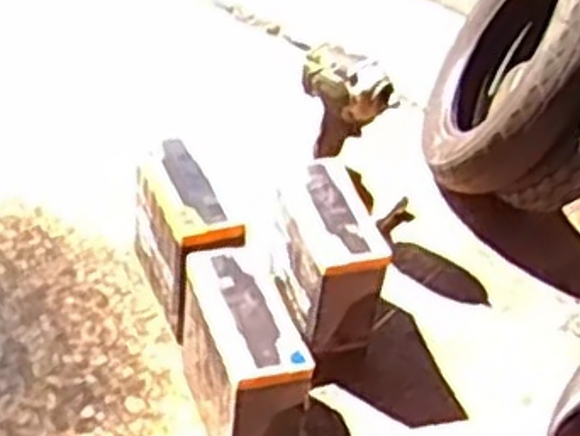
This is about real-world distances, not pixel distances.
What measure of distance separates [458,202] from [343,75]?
274mm

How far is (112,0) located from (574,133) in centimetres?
87.8

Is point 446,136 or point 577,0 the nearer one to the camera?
point 577,0

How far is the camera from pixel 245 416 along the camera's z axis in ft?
3.25

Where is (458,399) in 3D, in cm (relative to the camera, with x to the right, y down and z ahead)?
(19.5, 21.0, 120.4)

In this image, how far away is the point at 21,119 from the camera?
146.9cm

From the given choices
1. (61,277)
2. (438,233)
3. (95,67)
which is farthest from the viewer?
(95,67)

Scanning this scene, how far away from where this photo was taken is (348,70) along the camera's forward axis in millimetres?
1235

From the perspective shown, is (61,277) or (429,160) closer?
(61,277)

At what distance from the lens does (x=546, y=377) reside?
47.91 inches

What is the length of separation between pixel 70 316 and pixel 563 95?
24.68 inches

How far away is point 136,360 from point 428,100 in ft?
2.02

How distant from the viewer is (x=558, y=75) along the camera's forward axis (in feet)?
4.04

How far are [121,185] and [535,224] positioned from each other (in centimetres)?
57.4

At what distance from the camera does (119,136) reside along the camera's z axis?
1.43 m

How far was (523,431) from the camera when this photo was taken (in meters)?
1.12

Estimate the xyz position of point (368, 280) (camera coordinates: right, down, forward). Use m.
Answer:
(0.087, 0.069, 1.150)

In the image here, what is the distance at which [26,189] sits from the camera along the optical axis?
136.4 centimetres

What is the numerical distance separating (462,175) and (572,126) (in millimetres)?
175

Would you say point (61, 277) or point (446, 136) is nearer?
point (61, 277)

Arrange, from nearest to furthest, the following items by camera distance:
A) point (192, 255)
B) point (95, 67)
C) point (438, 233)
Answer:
1. point (192, 255)
2. point (438, 233)
3. point (95, 67)

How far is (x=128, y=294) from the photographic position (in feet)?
4.08

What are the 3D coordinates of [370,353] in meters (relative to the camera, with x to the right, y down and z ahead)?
(0.093, 0.158, 1.208)
